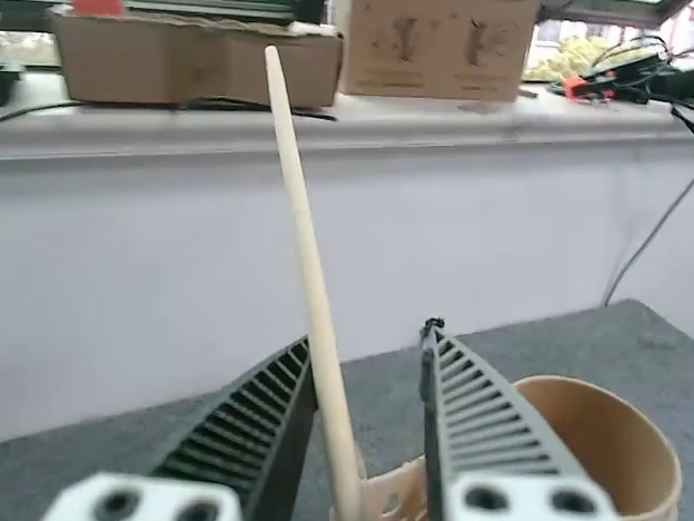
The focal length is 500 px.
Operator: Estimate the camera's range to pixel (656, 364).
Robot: Roughly 57.6 centimetres.
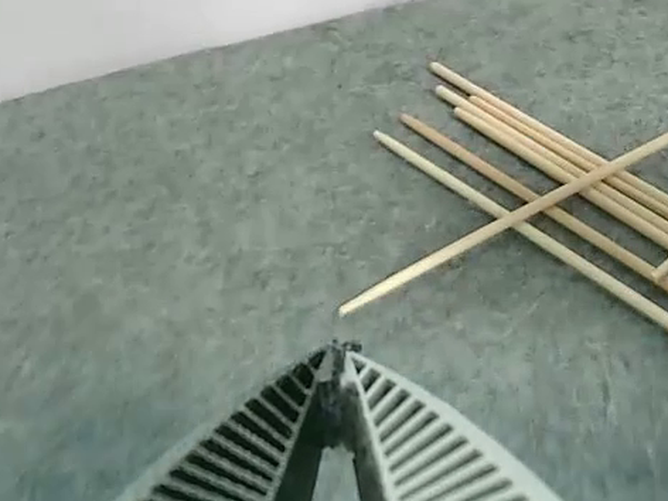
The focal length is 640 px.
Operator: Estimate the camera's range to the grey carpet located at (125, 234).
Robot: Roughly 36.9 centimetres.
